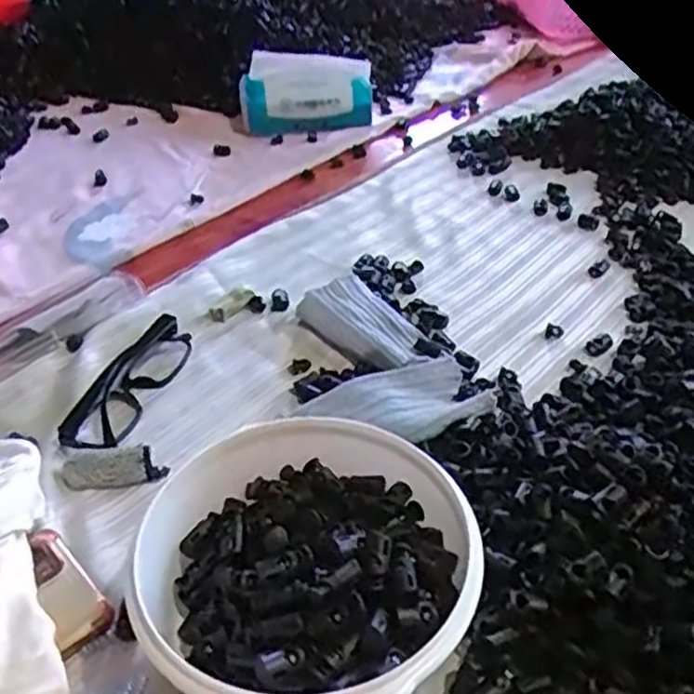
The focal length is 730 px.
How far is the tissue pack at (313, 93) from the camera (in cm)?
92.6
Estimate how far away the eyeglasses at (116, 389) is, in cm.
53.6
